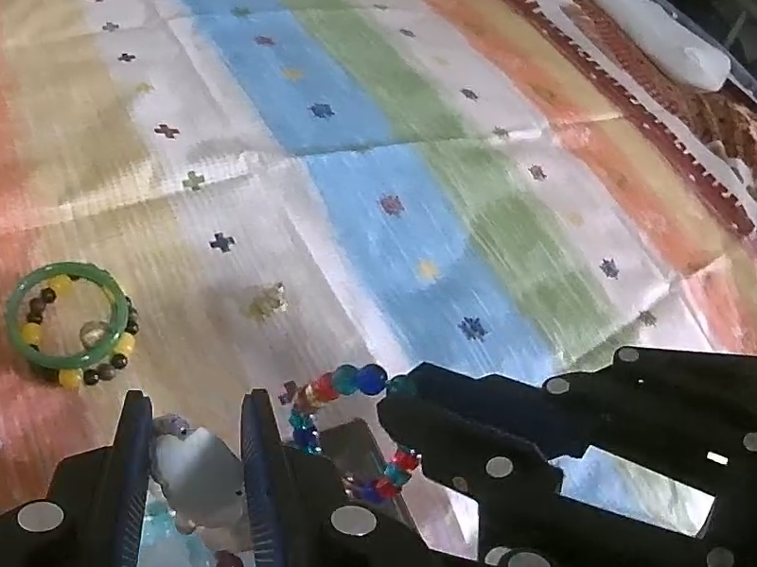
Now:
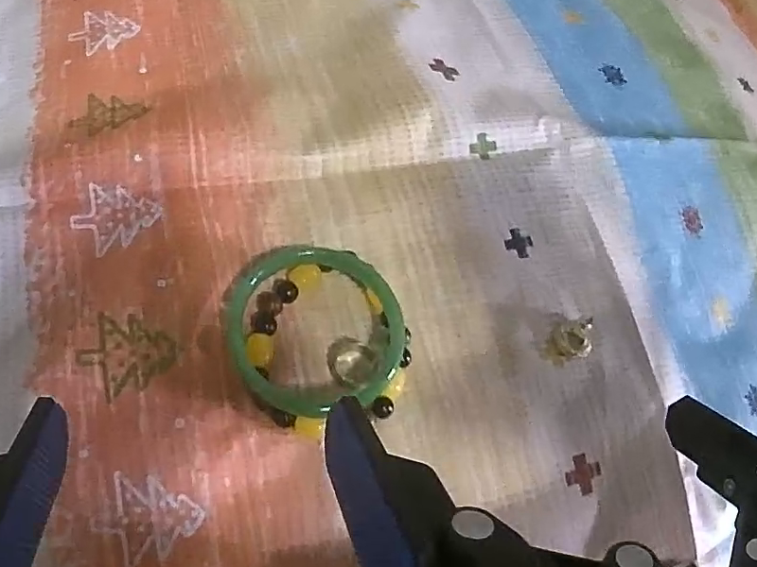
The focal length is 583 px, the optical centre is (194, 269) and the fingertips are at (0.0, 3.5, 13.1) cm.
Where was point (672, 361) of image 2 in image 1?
[372, 309]
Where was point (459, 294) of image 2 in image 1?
[176, 284]
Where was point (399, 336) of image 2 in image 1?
[125, 313]
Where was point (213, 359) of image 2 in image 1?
[1, 346]
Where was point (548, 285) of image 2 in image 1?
[249, 269]
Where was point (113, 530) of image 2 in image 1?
out of view
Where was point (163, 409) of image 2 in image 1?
out of view
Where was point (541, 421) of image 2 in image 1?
[252, 362]
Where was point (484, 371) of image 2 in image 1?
[199, 333]
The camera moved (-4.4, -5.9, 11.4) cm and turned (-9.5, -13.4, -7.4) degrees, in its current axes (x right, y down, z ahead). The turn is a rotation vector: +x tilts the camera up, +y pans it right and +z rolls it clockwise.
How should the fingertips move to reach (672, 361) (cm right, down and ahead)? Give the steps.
Same point in image 1: (372, 309)
Lens distortion: too large to triangulate
Depth by eye: about 22.1 cm
Right of the camera: about 24.4 cm
Down from the camera: about 4.7 cm
Offset = (right, down, depth) - fingertips = (24.4, 4.7, 22.1) - (0.0, 3.5, 13.1) = (24.4, 1.2, 9.0) cm
If I closed now, would that point be between the fingertips? no
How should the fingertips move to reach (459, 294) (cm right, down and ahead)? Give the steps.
Same point in image 1: (176, 284)
Lens distortion: too large to triangulate
Depth by eye: about 24.6 cm
Right of the camera: about 12.0 cm
Down from the camera: about 1.1 cm
Offset = (right, down, depth) - fingertips = (12.0, 1.1, 24.6) - (0.0, 3.5, 13.1) = (12.0, -2.4, 11.5) cm
If I closed now, would that point be between the fingertips? no
